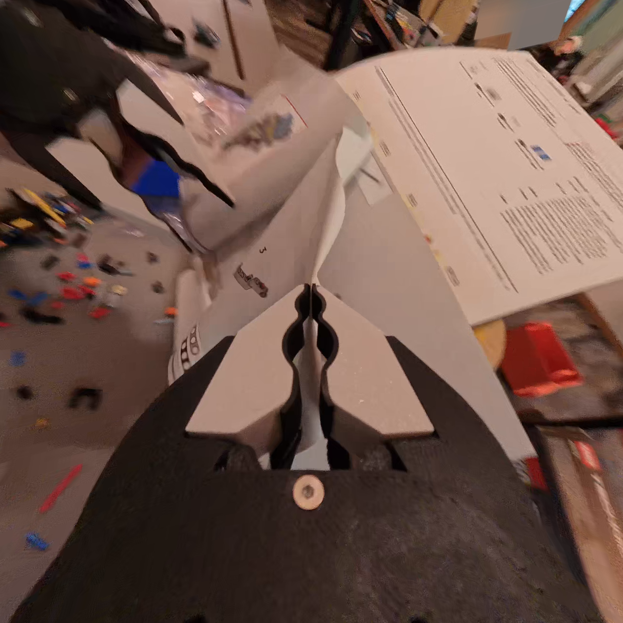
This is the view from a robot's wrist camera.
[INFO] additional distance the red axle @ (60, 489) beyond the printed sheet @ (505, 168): 67 mm.
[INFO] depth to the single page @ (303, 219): 174 mm.
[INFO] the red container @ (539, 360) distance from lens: 1587 mm.
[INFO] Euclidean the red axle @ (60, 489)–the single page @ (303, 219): 392 mm.
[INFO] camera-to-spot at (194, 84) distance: 486 mm.
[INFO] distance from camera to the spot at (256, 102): 313 mm.
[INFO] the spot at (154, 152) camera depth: 224 mm.
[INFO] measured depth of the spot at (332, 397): 72 mm.
